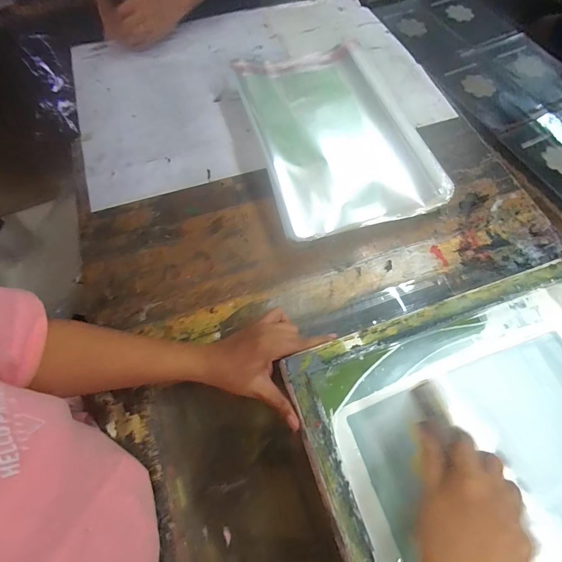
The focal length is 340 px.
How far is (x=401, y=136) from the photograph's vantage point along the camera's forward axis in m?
0.574

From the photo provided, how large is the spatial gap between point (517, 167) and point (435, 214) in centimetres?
66.2

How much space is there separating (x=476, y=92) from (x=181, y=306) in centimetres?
134.1

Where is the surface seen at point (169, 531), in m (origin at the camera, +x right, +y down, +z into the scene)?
(-0.125, 0.280, 0.387)

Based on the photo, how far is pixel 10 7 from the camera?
976mm

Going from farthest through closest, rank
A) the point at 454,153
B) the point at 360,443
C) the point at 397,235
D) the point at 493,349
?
1. the point at 454,153
2. the point at 397,235
3. the point at 493,349
4. the point at 360,443

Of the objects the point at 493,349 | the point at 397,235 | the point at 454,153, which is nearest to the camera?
the point at 493,349

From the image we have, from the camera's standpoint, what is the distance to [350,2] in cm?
82.8

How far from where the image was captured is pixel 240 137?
609 millimetres

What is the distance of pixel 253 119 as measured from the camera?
606 mm

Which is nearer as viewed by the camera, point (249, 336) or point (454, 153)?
point (249, 336)

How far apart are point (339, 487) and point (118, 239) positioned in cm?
46.2

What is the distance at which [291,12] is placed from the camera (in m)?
0.769

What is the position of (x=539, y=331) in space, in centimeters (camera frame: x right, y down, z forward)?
(36.4, 7.0, 48.0)

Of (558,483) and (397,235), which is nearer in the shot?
(558,483)

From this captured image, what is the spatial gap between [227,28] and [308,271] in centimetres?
63.0

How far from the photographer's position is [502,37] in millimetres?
1395

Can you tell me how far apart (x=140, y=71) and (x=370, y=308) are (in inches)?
26.81

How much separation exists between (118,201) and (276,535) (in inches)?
24.48

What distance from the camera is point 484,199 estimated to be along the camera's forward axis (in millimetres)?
588

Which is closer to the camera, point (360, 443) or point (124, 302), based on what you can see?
point (360, 443)

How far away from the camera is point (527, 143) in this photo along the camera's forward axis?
1.081m

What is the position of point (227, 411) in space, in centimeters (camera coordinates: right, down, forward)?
(-8.9, 21.5, 56.2)
